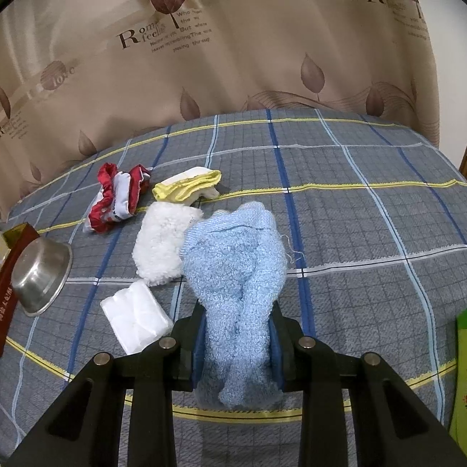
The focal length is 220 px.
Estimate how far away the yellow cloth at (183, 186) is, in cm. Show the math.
Actual size ≈ 8.0 cm
Edges: (152, 193), (221, 178)
Size in the image = √((221 - 152)² + (193 - 178)²) = 71 px
Distance from the camera = focal length × actual size / size in the image = 220 × 8.0 / 71 = 24.8 cm
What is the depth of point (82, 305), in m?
0.187
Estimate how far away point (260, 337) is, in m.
0.089
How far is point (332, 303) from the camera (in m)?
0.151
